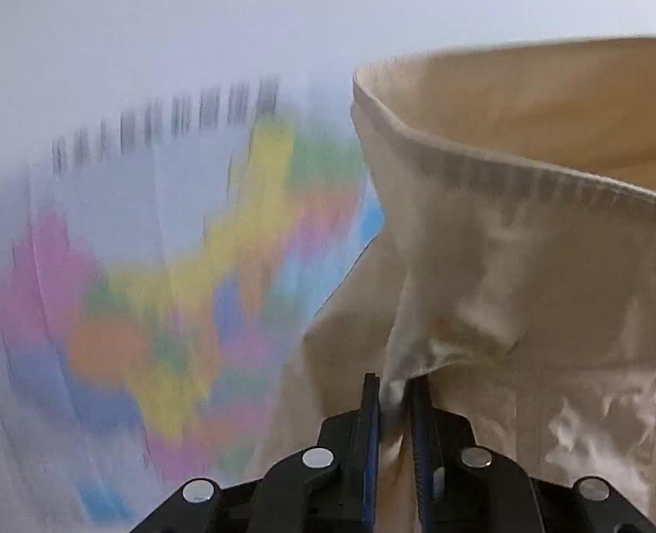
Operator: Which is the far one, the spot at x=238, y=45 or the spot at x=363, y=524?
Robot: The spot at x=238, y=45.
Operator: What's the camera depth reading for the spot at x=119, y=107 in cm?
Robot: ~47.3 centimetres.
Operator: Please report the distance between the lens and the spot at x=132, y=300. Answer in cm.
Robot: ~48.5 centimetres.
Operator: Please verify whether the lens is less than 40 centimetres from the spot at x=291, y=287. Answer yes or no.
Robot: No.
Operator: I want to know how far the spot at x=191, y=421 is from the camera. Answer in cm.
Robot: ~48.8 centimetres.
